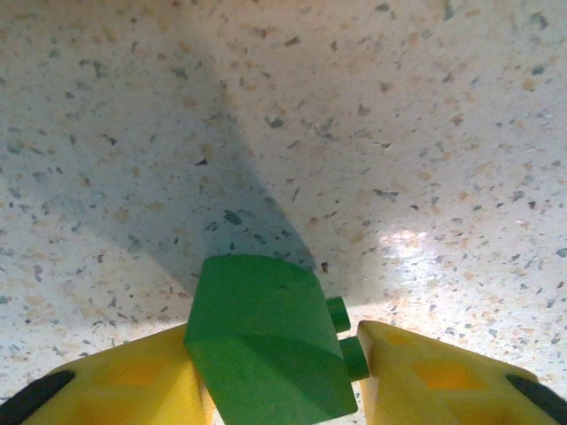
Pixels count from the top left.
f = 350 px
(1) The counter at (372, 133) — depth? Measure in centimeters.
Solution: Approx. 8.4 cm
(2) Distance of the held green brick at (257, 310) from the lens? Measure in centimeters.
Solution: Approx. 7.4 cm
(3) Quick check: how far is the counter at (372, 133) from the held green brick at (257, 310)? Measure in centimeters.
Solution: Approx. 5.0 cm
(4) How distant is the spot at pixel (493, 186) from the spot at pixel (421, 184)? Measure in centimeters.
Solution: Approx. 2.0 cm
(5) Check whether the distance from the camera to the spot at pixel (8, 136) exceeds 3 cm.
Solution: Yes
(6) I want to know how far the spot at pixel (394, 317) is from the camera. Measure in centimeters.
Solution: Approx. 10.6 cm
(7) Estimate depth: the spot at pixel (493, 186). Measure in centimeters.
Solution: Approx. 9.2 cm
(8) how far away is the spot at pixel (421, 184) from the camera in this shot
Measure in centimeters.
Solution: Approx. 9.0 cm
